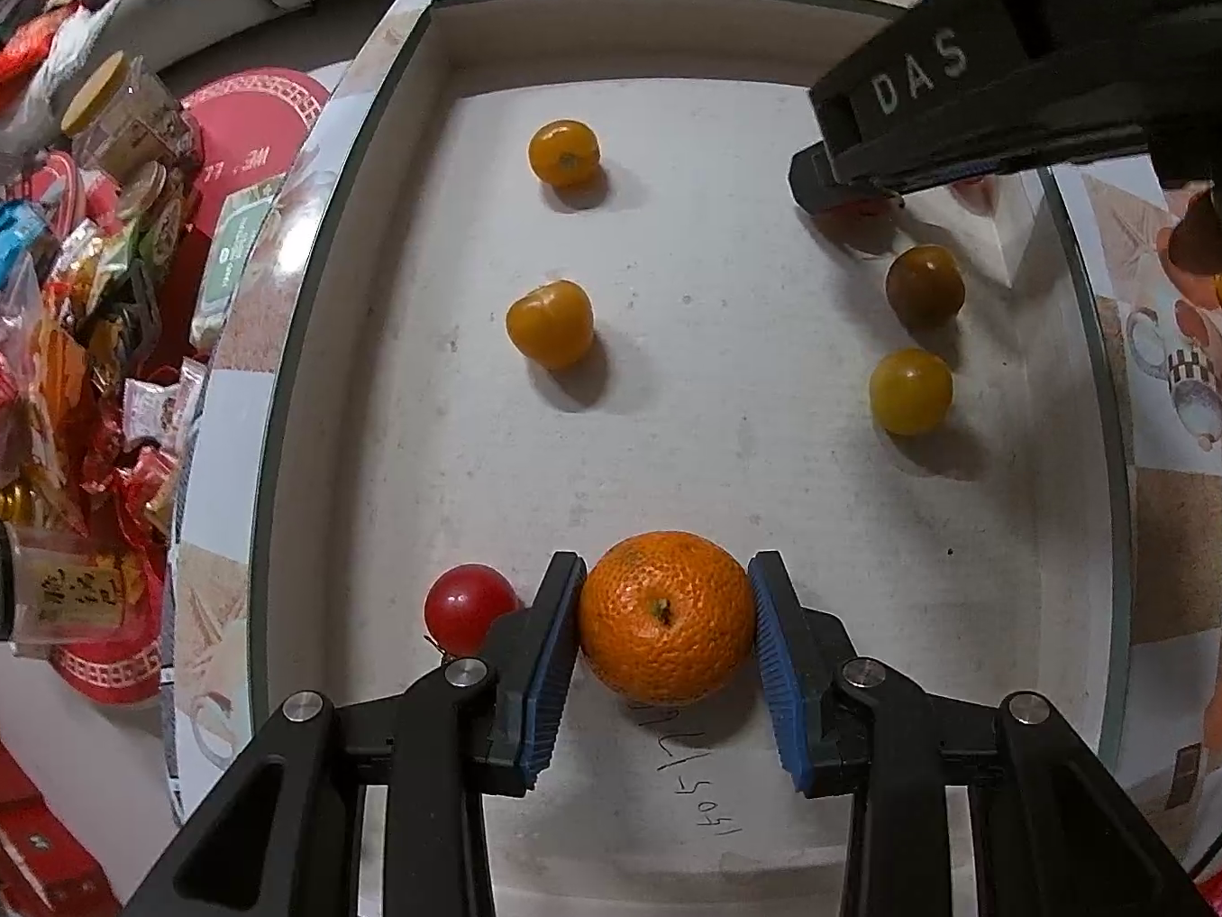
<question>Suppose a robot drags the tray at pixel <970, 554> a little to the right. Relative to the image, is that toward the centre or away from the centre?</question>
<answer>Away from the centre</answer>
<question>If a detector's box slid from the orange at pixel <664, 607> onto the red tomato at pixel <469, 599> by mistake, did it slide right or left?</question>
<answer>Left</answer>
